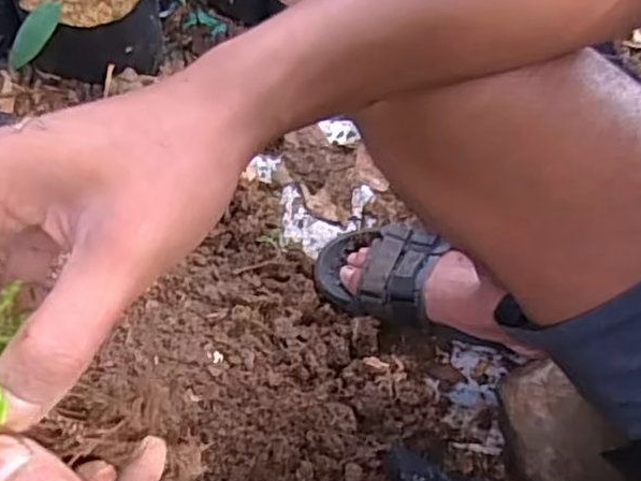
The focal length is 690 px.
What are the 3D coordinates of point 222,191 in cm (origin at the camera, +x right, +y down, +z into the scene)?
(-3.3, -1.7, 23.0)

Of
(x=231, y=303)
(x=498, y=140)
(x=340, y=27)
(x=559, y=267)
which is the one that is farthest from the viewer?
(x=231, y=303)

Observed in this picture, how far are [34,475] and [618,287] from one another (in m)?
0.341

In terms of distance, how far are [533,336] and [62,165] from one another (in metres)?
0.376

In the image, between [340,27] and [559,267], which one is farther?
[559,267]

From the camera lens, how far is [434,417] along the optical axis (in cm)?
76.3

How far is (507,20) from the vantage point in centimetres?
29.7

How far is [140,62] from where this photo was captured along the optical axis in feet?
2.674

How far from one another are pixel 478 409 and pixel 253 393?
264 mm

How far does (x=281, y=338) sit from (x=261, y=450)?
0.128m

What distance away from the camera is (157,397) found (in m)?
0.590

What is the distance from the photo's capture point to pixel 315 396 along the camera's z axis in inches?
28.10

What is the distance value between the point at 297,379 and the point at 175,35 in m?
0.500

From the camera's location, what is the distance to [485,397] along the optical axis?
77.9cm

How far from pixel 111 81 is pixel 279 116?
611mm

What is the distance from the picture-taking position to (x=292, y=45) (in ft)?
0.820

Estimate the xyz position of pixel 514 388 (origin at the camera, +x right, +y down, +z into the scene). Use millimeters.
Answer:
(202, 153, 730)

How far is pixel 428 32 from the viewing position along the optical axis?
28.4cm

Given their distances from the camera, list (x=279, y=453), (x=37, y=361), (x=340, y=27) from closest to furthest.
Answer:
(x=37, y=361), (x=340, y=27), (x=279, y=453)

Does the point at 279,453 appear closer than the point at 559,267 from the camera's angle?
No

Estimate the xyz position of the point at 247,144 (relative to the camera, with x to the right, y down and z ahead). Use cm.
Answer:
(-2.6, -3.4, 24.3)

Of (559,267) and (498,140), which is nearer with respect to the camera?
(498,140)

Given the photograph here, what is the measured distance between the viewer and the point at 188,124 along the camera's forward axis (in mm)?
227
